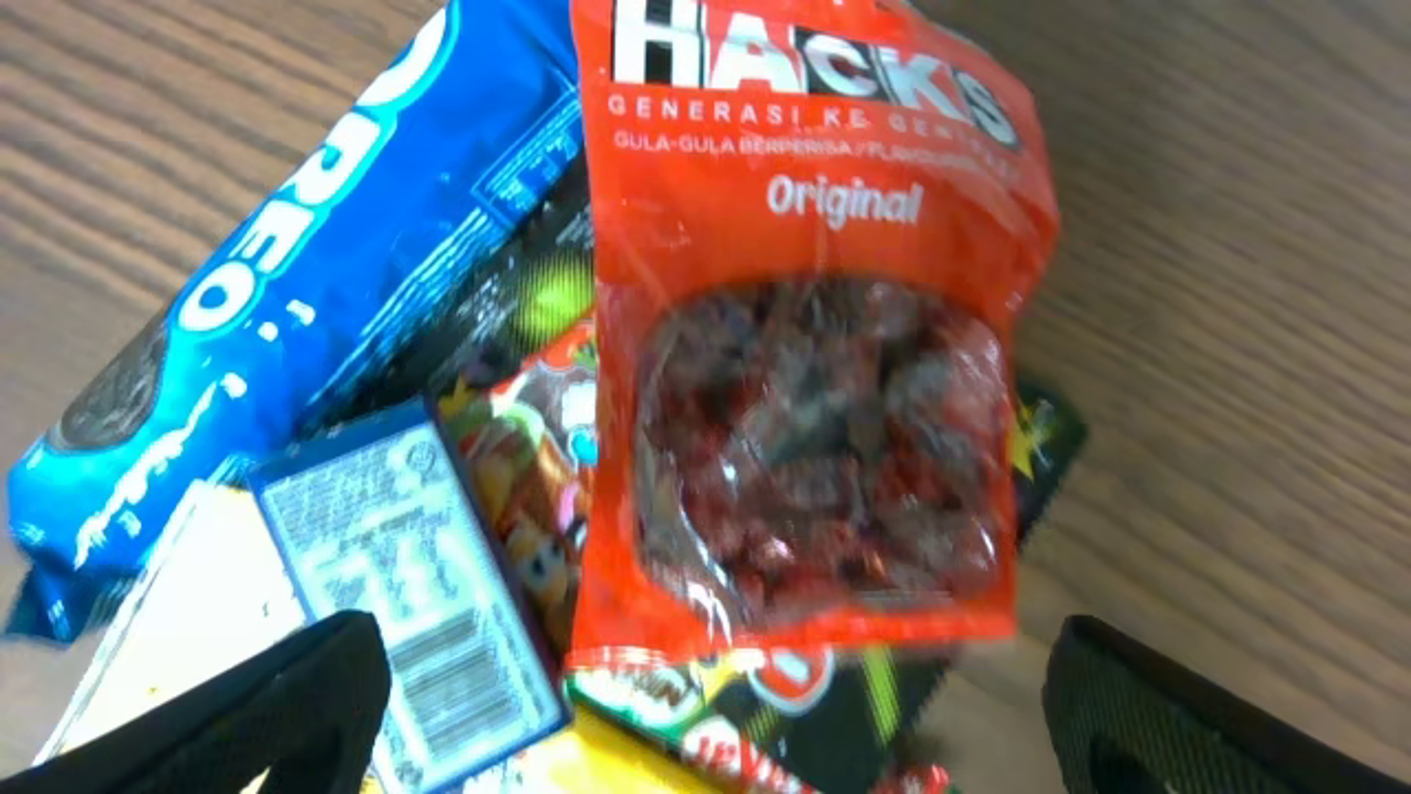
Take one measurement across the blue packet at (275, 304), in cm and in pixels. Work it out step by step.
Actual span ≈ 3.9 cm
Edges: (217, 250), (360, 385)
Apparent span = √((360 - 217)² + (385 - 250)²) = 197 px
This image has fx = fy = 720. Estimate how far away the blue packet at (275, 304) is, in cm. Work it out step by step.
Depth = focal length × actual span / apparent span = 720 × 3.9 / 197 = 14.3 cm
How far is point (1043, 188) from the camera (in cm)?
15.1
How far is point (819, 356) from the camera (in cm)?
13.8
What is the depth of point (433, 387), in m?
0.164
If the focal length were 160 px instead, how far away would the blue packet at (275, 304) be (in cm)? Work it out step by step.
Depth = focal length × actual span / apparent span = 160 × 3.9 / 197 = 3.2 cm
